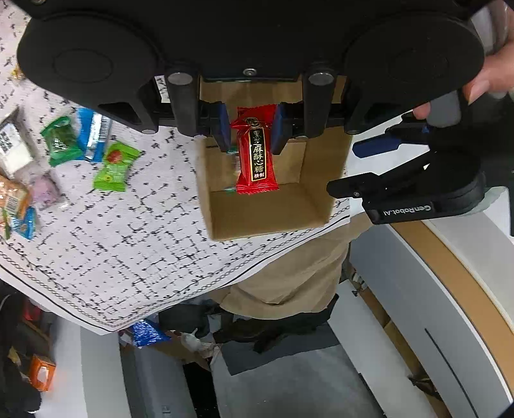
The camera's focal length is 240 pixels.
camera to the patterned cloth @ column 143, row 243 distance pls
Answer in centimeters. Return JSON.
{"value_cm": 35.2}
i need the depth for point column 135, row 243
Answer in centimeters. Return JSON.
{"value_cm": 34.4}
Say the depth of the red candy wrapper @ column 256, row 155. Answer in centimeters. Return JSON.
{"value_cm": 13.5}
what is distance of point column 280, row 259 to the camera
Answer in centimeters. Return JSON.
{"value_cm": 59.0}
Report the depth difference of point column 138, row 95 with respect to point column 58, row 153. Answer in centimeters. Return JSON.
{"value_cm": -13.3}
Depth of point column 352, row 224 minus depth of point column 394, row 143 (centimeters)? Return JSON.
{"value_cm": 45.2}
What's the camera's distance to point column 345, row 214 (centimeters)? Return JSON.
{"value_cm": 48.8}
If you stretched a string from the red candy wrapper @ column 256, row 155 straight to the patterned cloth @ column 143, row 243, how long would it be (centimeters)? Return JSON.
{"value_cm": 29.1}
